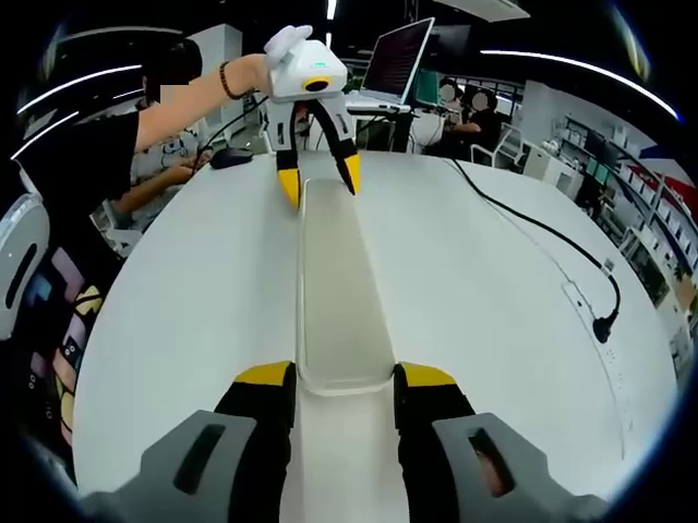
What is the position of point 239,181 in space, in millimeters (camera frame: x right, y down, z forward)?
(-184, -136, 345)

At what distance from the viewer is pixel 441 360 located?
0.484 feet

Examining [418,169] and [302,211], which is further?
[418,169]

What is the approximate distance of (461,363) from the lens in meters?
0.145

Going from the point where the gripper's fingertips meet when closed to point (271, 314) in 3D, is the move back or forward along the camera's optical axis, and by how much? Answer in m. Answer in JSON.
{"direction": "forward", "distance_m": 0.041}

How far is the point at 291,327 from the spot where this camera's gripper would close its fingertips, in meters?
0.063

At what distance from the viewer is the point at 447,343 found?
0.516ft

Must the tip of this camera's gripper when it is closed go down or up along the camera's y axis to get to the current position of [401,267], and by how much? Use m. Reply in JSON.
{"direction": "up", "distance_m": 0.049}

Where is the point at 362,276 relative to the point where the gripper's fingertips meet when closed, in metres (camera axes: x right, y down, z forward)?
(-0.001, -0.045, 0.028)

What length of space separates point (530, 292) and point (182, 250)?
1.311 feet

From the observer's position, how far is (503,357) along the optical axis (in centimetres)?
14.5

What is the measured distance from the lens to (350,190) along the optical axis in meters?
0.275

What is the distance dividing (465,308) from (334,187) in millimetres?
186

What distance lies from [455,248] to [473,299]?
0.073 meters

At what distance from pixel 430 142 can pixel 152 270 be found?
1.939m

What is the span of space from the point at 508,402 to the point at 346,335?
139 millimetres

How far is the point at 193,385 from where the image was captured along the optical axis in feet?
0.382

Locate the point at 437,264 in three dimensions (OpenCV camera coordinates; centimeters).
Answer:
(9.2, 0.3, 22.2)

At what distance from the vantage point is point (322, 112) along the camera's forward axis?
0.228 metres

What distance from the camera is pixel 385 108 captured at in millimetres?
384

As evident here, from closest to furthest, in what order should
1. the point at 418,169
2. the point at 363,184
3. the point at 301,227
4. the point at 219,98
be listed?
the point at 301,227 < the point at 219,98 < the point at 363,184 < the point at 418,169

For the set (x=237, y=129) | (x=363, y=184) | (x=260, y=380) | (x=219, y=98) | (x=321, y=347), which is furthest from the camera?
(x=237, y=129)

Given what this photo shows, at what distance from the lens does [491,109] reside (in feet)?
4.940

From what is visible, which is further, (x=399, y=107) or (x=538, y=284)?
(x=399, y=107)

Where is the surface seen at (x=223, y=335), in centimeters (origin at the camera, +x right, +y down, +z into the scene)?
(-9.4, 5.6, 15.0)

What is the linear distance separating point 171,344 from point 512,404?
269 millimetres

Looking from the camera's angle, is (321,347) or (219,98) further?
(219,98)
